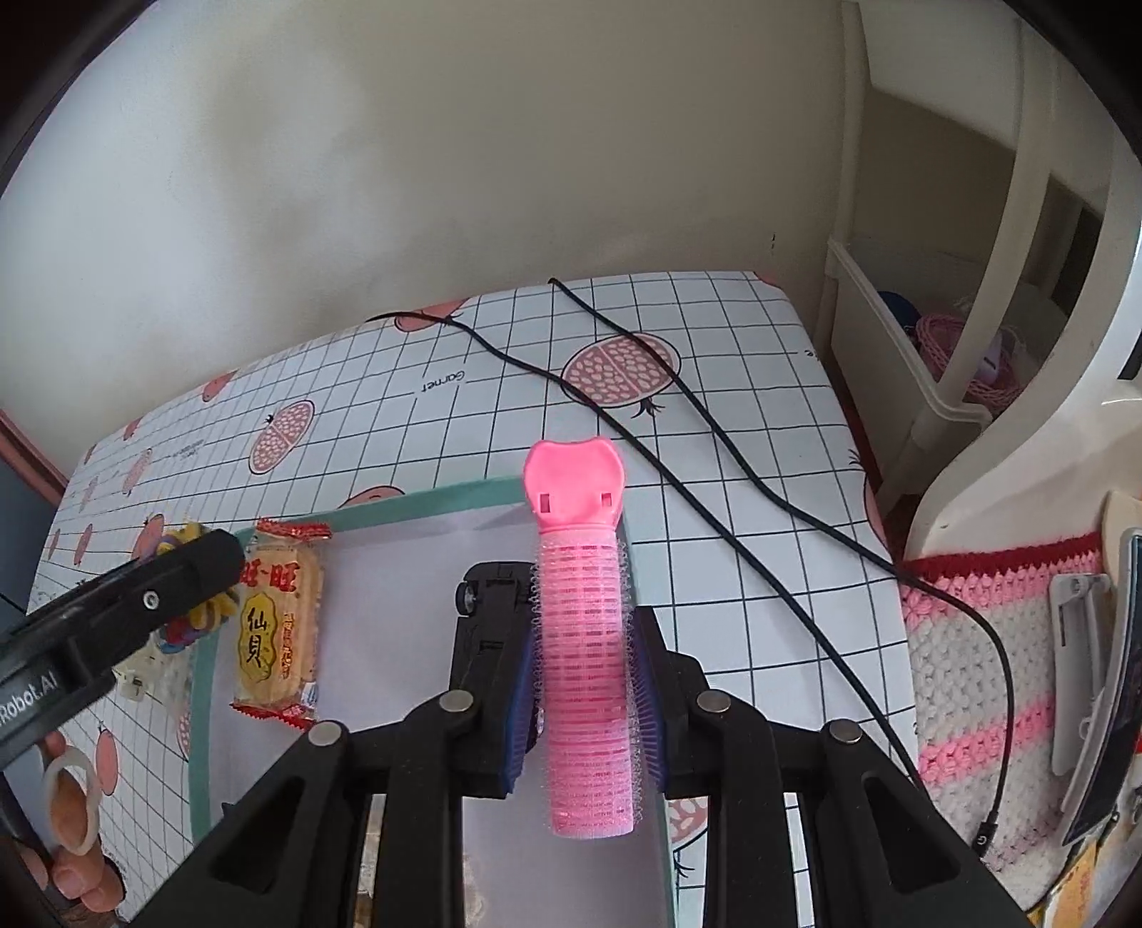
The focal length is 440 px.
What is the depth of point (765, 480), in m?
0.194
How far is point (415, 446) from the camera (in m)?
0.245
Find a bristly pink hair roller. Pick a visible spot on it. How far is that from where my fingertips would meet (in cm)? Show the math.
Where the fingertips would meet: at (580, 624), depth ≈ 12.9 cm
Bristly pink hair roller: at (572, 485), depth ≈ 11.7 cm
Ahead = object depth - fingertip depth = 11.7 - 12.9 = -1.2 cm
Right of the fingertips ≈ -0.2 cm
Down from the fingertips ≈ -4.1 cm
Distance = sqrt(ahead^2 + right^2 + down^2) = sqrt((-1.2)^2 + (-0.2)^2 + (-4.1)^2) = 4.3 cm
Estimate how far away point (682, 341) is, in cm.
25.2
